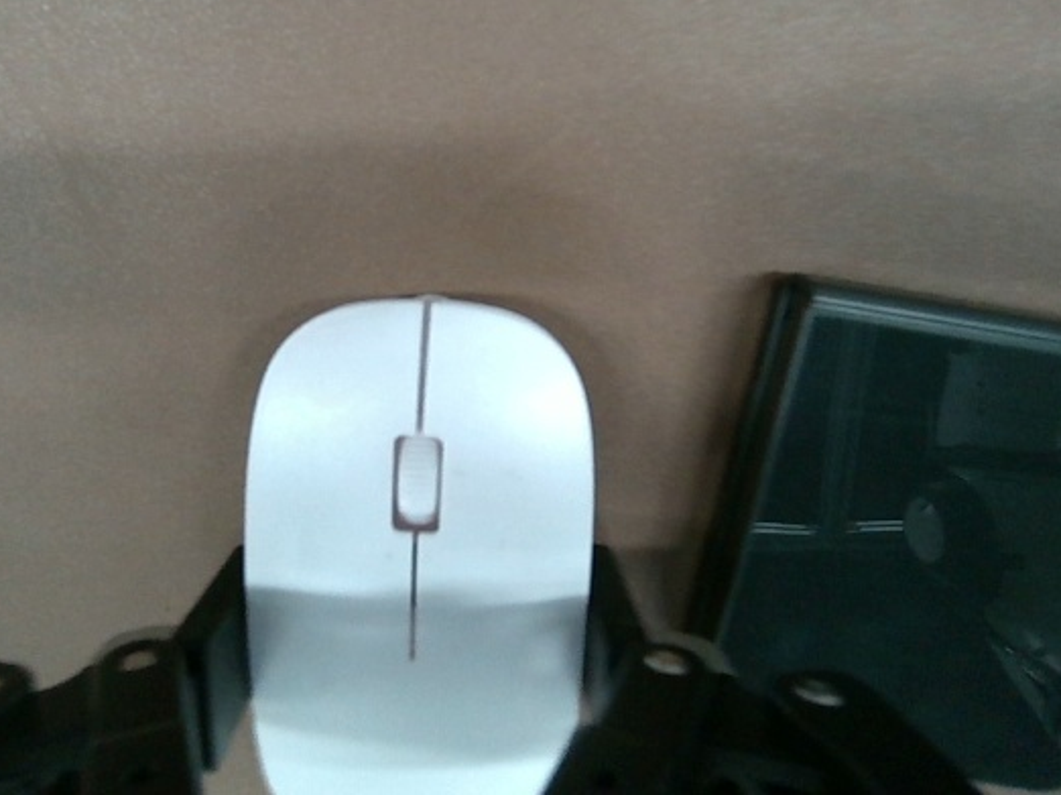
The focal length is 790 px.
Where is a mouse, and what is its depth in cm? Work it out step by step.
Position in the image: (419, 521)
Edges: (244, 545), (590, 545)
Size in pixels = 590 - 244 = 346 px
True size: about 5.7 cm
Distance = focal length * true size / size in pixels = 790 * 5.7 / 346 = 13.0 cm
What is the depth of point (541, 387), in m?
0.127
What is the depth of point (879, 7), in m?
0.119
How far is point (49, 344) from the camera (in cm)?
14.0
